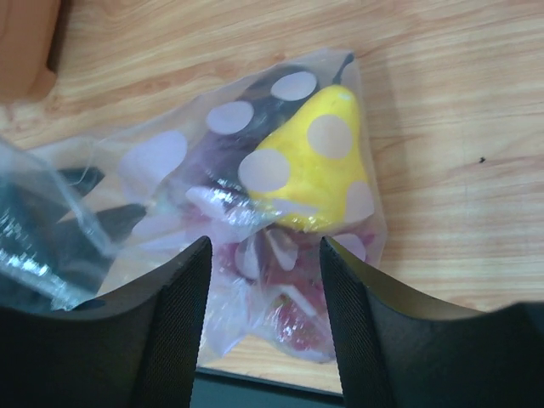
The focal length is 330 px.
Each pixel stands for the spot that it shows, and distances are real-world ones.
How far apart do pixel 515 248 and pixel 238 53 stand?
0.241 meters

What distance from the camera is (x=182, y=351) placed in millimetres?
100

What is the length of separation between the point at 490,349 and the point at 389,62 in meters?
0.219

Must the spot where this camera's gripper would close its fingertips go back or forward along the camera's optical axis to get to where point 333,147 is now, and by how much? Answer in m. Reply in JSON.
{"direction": "forward", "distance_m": 0.032}

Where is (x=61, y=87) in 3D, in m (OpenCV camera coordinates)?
(-0.231, -0.128, 0.363)

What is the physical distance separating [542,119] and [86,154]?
37.8 cm

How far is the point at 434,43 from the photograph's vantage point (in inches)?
8.24

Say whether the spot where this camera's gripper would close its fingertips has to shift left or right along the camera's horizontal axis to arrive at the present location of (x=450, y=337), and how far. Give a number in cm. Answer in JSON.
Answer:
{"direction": "right", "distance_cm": 2.6}

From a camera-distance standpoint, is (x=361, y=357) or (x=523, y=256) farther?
(x=523, y=256)

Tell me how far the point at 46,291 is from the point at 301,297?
0.465 feet

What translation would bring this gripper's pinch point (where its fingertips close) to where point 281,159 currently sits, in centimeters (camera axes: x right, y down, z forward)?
(0.9, -4.4, 3.4)

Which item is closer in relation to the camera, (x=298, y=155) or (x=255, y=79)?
(x=298, y=155)

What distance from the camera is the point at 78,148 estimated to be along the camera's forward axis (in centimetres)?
34.7

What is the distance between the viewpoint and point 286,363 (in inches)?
10.48

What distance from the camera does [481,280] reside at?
0.675 ft

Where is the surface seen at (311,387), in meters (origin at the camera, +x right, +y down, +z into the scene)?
(0.034, 0.146, 0.258)

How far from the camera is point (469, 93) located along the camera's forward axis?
0.203 m

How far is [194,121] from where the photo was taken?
0.281 metres

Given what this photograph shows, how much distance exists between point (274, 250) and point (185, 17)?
23.1 centimetres

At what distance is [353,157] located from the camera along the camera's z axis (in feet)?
0.606

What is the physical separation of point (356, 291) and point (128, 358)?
60 mm

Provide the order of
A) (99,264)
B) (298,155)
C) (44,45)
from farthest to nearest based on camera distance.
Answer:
(44,45), (99,264), (298,155)

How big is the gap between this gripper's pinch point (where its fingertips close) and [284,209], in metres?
0.034

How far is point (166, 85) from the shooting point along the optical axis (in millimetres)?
301

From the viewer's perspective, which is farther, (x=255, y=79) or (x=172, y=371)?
(x=255, y=79)

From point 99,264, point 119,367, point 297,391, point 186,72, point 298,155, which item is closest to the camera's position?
point 119,367

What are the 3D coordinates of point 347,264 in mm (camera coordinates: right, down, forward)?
(26, 20, 107)
